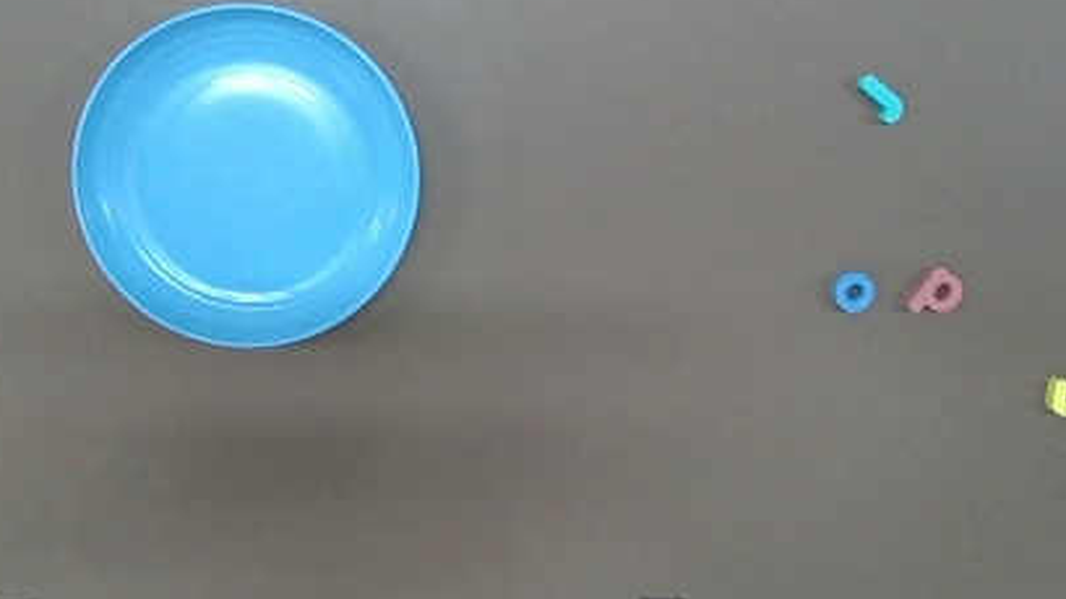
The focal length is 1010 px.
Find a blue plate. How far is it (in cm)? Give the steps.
Pixel: (246, 144)
Edges: (74, 174), (418, 174)
Span in the image = 418 - 74 = 344 px
Actual span ≈ 19.7 cm
Depth = focal length · actual span / span in the image = 1010 · 19.7 / 344 = 57.8 cm
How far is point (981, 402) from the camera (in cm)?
63.8
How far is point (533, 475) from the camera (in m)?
0.637
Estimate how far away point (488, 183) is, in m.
0.607
